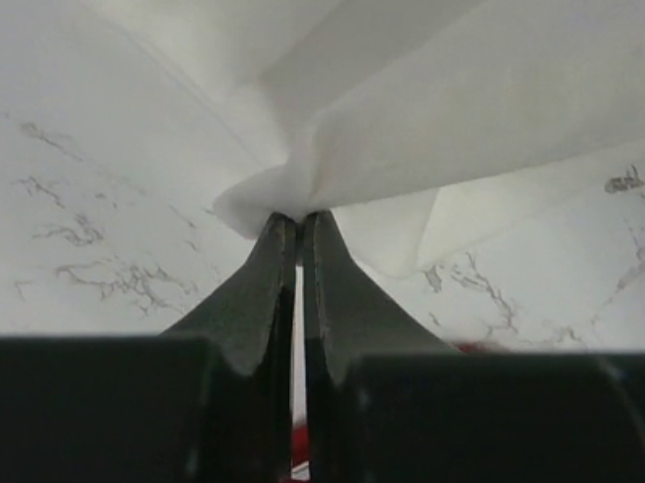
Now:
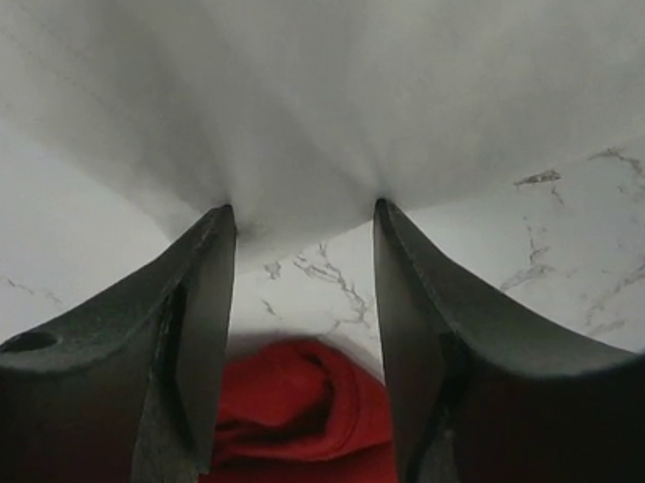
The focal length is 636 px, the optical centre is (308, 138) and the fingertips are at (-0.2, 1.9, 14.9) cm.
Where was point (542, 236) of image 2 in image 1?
[642, 235]
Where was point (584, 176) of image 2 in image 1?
out of view
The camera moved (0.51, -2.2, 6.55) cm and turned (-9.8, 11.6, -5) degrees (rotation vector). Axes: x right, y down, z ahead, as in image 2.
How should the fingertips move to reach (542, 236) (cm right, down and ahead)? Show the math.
Same point in image 1: (642, 235)
Lens distortion: small
Corrected for the turn = (642, 235) rotated by (9.8, -11.6, 5) degrees = (484, 143)
Shift in y = 143 - 236 = -93 px
Pixels from centre = 143 - 138 = 5 px
Depth = (focal length * move down - pixels from centre * move ahead) / shift = (636 * (-2.2) - 5 * 6.55) / (-93) = (-1399.2 - 32.75) / (-93) = -1431.95 / (-93) = 15.4 cm
Right of the camera = (x - centre x) * depth / focal length = (542 - 308) * 15.4 / 636 = 5.7 cm
Down from the camera = (y - centre y) * depth / focal length = (236 - 138) * 15.4 / 636 = 2.4 cm
From the fingertips = (right, down, depth) - fingertips = (5.7, 2.4, 15.4) - (-0.2, 1.9, 14.9) = (5.9, 0.5, 0.5) cm
Between the fingers? no
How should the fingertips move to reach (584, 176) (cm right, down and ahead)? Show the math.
Same point in image 1: out of view, so can't triangulate
Depth ≈ 13.8 cm
Right of the camera = (x - centre x) * depth / focal length = (584 - 308) * 13.8 / 636 = 6.0 cm
Down from the camera = (y - centre y) * depth / focal length = (176 - 138) * 13.8 / 636 = 0.8 cm
From the fingertips = (right, down, depth) - fingertips = (6.0, 0.8, 13.8) - (-0.2, 1.9, 14.9) = (6.2, -1.1, -1.1) cm
Between the fingers? no
